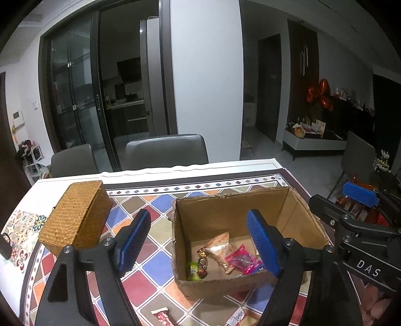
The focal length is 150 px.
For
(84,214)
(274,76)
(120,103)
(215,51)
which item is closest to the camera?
(84,214)

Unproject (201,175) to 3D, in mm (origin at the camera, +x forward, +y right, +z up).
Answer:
(580, 11, -19)

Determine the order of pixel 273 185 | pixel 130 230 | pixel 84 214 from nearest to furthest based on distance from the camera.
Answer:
pixel 130 230, pixel 84 214, pixel 273 185

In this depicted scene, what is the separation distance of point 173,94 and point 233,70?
54.4 centimetres

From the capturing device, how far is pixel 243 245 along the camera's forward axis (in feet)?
0.956

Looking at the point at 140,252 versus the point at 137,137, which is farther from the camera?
the point at 137,137

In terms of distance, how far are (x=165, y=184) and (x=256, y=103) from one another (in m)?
3.321

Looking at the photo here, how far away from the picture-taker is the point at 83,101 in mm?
1122

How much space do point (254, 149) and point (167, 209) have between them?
89.01 inches

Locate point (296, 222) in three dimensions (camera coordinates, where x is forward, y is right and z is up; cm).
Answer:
(24.5, 19.2, -10.2)

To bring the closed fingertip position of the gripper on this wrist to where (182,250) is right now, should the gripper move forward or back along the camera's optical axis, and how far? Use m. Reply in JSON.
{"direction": "forward", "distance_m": 0.121}

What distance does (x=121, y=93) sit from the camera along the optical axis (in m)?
2.919

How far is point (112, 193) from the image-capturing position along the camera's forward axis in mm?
499

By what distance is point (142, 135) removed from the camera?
302.2cm

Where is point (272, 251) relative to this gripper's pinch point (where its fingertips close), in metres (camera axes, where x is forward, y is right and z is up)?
(-0.059, 0.041, -0.011)

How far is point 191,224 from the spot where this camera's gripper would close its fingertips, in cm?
17.8

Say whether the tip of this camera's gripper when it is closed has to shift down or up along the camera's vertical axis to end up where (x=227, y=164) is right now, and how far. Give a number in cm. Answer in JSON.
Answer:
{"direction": "up", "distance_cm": 6.2}

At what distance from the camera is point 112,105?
2.830m

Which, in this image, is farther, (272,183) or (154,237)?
(272,183)

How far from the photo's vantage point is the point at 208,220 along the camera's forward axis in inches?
11.46

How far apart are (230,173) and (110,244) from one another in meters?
0.542

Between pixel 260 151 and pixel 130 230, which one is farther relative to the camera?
pixel 260 151

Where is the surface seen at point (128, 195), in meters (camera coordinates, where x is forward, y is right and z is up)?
(0.492, -0.244, -0.087)

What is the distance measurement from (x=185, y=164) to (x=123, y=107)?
2970 mm

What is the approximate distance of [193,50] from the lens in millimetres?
948

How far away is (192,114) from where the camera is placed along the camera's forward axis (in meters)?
1.247

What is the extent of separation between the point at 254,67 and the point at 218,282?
375.2cm
